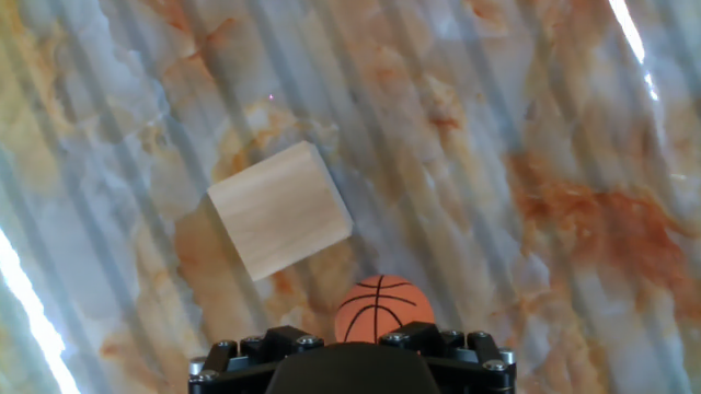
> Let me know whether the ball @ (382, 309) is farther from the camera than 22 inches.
No.
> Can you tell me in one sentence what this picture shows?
A black gripper is next to an orange ball with black lines, with a pale wooden block nearby on a shiny, marble-patterned surface.
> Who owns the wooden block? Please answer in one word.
Unknown
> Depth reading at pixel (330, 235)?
Roughly 10.7 inches.
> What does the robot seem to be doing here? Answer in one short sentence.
It seems to be reaching for or holding a small ball near a wooden block.
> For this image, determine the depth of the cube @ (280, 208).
Roughly 10.7 inches.
